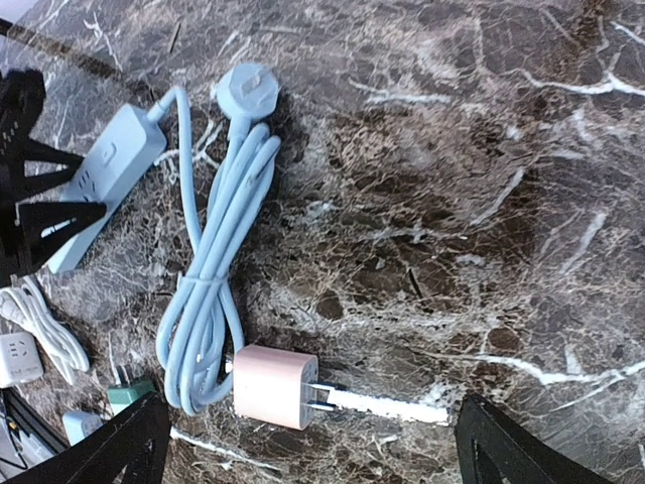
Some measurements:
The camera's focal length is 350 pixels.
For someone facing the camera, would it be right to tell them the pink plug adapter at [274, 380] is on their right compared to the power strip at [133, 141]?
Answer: no
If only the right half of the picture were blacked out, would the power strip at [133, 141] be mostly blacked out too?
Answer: no
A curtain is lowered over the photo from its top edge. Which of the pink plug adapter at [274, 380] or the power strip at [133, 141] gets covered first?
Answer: the power strip
